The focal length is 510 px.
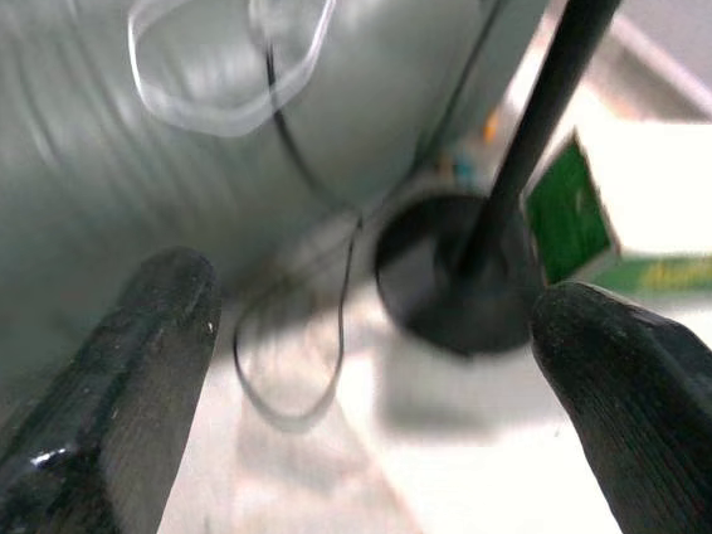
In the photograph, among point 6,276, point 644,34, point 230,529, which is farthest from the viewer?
point 644,34

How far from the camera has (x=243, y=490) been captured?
68.1 cm

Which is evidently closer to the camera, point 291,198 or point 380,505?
point 291,198

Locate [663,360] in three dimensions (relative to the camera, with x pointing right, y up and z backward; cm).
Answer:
(4.1, -1.3, -6.9)

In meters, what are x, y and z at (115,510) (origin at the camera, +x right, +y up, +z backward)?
(-0.029, -0.029, -0.061)

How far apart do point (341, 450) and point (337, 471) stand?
2.8cm

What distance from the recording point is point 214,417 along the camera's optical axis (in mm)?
718

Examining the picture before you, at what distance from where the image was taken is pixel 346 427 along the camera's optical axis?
2.365 feet

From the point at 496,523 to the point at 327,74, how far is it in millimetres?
594

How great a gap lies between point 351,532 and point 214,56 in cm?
58.6

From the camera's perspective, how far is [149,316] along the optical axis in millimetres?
74

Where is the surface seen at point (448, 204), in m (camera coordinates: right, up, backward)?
(0.153, 0.102, -0.851)

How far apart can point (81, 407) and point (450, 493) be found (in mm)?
713

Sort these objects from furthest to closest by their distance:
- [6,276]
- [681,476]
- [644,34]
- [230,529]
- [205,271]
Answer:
[644,34] → [230,529] → [6,276] → [205,271] → [681,476]

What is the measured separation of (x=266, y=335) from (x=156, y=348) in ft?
2.352

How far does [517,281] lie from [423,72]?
432mm

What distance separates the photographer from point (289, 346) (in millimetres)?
765

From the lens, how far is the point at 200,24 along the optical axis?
44.6 centimetres

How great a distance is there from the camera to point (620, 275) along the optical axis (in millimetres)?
715

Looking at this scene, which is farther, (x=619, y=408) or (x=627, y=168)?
(x=627, y=168)

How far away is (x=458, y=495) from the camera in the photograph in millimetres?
690

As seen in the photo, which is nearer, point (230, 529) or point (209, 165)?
point (209, 165)

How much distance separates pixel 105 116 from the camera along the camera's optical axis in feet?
1.346
